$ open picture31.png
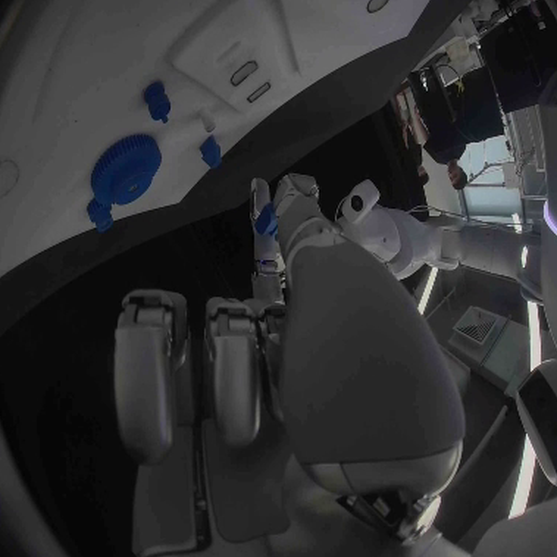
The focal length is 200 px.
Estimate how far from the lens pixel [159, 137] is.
About 12.8 cm
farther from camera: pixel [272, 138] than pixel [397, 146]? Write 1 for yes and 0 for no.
0
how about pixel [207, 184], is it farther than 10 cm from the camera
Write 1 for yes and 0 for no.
1
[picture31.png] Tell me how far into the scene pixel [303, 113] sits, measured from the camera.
About 27.1 cm
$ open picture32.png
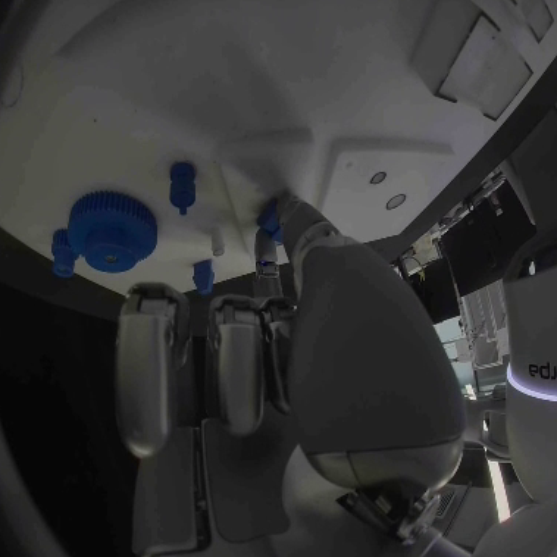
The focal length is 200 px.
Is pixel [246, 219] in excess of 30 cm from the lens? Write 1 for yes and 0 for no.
0
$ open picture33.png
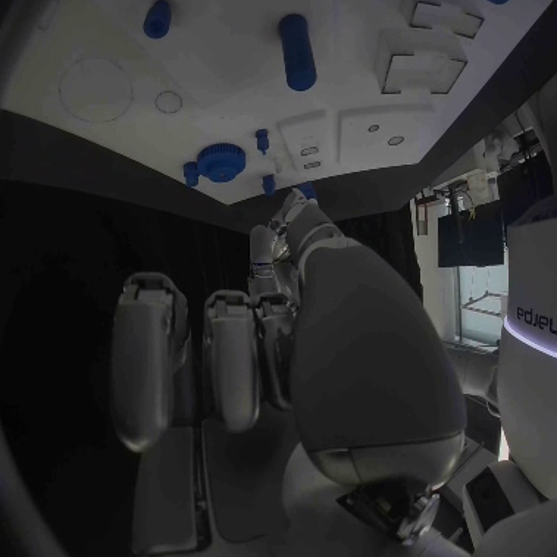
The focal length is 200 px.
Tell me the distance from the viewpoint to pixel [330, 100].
About 15.5 cm
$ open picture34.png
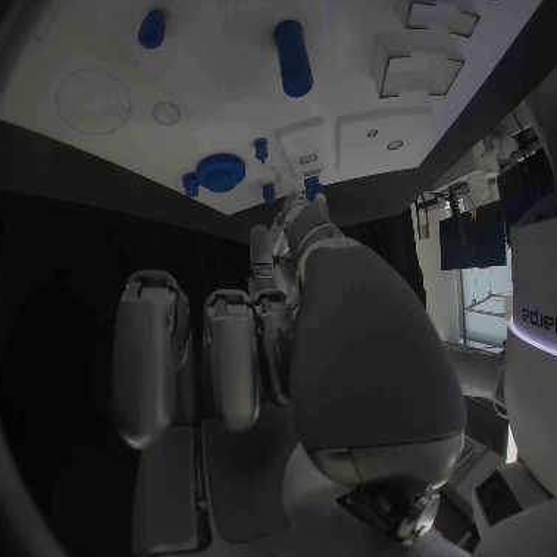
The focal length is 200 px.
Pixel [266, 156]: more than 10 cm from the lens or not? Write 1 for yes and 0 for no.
1
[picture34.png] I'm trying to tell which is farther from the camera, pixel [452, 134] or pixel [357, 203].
Pixel [357, 203]
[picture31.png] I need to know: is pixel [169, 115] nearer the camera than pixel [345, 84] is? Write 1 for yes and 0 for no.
1
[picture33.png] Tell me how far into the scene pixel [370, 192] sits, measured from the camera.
About 42.3 cm
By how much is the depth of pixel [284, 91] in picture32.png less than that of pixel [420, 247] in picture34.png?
211.7 cm
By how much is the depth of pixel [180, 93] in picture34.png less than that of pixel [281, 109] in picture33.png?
5.7 cm
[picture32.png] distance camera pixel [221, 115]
About 7.4 cm
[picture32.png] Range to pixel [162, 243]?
About 14.0 cm
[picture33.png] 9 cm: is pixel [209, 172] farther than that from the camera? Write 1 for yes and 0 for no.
1
